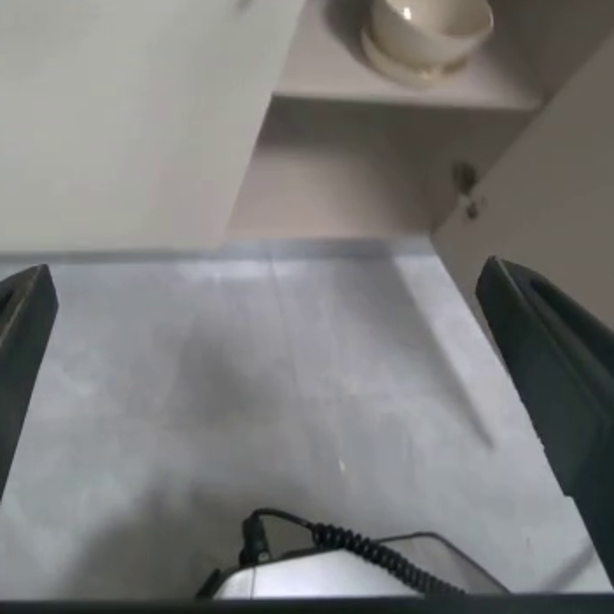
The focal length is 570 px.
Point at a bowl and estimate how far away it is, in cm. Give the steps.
Pixel: (441, 37)
Endpoints: (369, 27), (492, 27)
Apparent span = 492 - 369 = 123 px
Real span ≈ 14.0 cm
Depth = focal length * real span / apparent span = 570 * 14.0 / 123 = 64.9 cm
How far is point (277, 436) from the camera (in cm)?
85.7
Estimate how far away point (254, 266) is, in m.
1.00
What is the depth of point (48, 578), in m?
0.70
